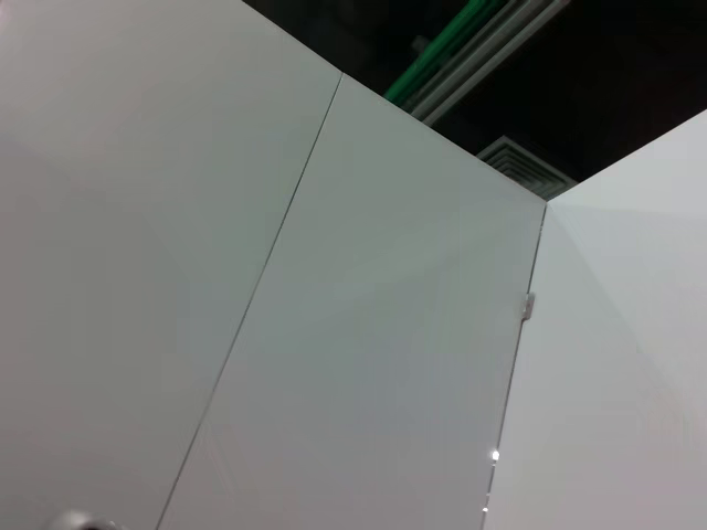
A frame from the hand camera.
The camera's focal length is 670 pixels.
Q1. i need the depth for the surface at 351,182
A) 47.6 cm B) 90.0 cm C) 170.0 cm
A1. B

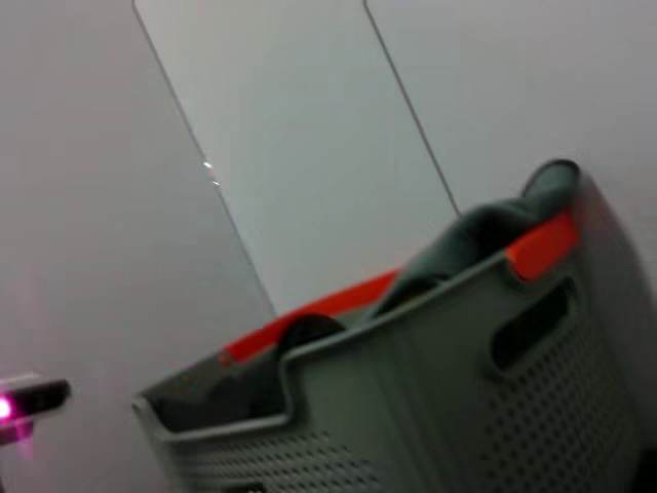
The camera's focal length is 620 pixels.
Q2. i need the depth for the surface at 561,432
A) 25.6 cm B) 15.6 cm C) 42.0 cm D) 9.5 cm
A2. C

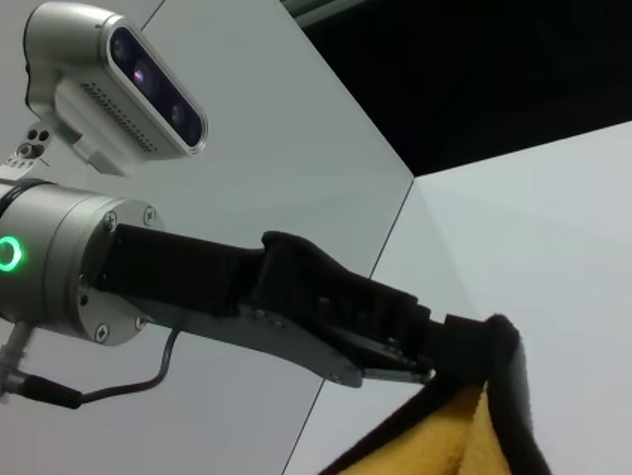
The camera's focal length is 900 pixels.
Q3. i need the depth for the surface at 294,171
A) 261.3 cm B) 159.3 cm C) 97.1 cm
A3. C

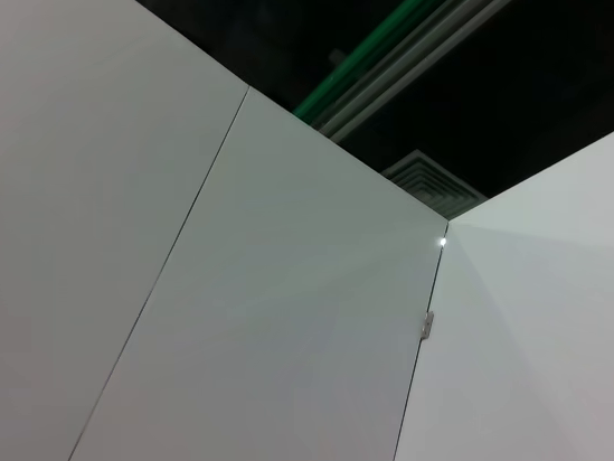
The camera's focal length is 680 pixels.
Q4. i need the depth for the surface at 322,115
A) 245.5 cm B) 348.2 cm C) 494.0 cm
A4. A

